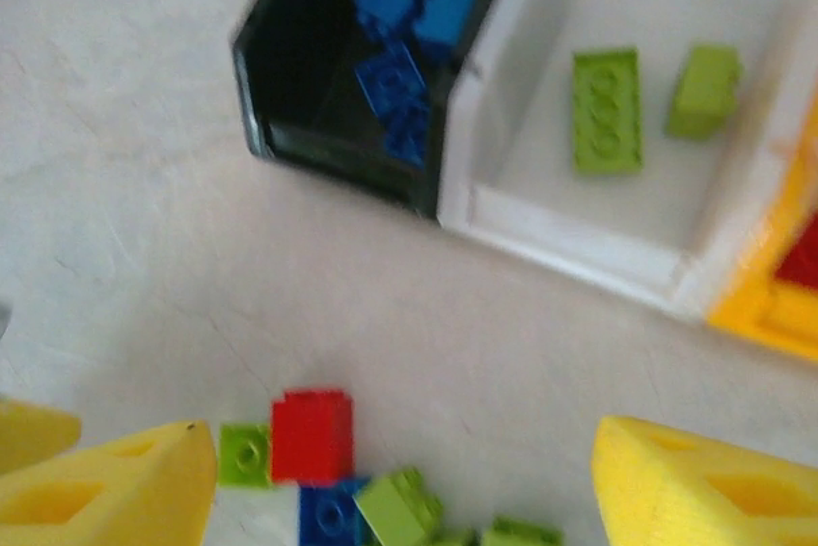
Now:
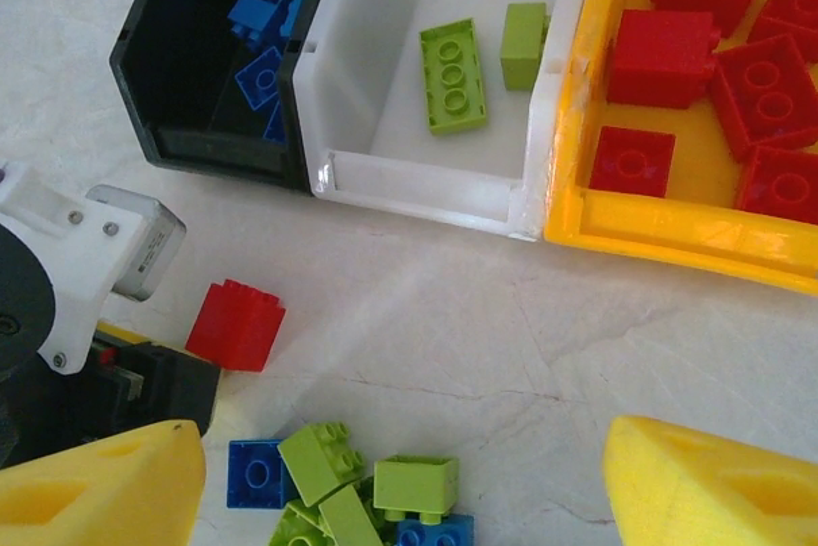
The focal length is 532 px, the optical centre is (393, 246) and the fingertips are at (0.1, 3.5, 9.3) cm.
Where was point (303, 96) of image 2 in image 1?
[457, 124]
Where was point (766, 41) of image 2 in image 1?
out of view
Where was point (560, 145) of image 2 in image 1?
[769, 238]
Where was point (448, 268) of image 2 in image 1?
[574, 322]
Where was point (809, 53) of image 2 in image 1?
out of view
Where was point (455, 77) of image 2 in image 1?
[609, 113]
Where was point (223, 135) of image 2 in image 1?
[344, 143]
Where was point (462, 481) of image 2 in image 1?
out of view
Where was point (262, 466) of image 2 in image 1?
[334, 509]
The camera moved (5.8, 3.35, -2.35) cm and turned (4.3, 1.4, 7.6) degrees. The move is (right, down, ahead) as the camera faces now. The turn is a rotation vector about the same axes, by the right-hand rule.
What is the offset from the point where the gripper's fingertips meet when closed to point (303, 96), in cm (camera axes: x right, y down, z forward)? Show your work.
In image 1: (457, 124)
Lens distortion: small
Without the rotation = (457, 124) rotated by (-4.3, -1.4, -7.6) degrees = (429, 159)
Disparity in x = 429 − 303 = 126 px
Pixels from centre = 429 − 393 = 36 px
Depth = (focal length × move right − pixels from centre × move ahead) ÷ disparity = (532 × 5.8 − 36 × (-2.35)) ÷ 126 = (3085.6 − (-84.6)) ÷ 126 = 3170.2 ÷ 126 = 25.2 cm
Right of the camera = (x − centre x) × depth ÷ focal length = (303 − 393) × 25.2 ÷ 532 = -4.3 cm
Down from the camera = (y − centre y) × depth ÷ focal length = (96 − 246) × 25.2 ÷ 532 = -7.1 cm
From the fingertips = (right, down, depth) − fingertips = (-4.3, -7.1, 25.2) − (0.1, 3.5, 9.3) = (-4.4, -10.6, 15.9) cm
Between the fingers? no
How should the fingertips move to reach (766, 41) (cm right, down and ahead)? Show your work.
In image 1: out of view, so can't triangulate
Depth by eye ≈ 23.2 cm
Right of the camera ≈ 16.5 cm
Down from the camera ≈ -9.1 cm
From the fingertips = (right, down, depth) − fingertips = (16.5, -9.1, 23.2) − (0.1, 3.5, 9.3) = (16.4, -12.6, 13.9) cm
Between the fingers? no
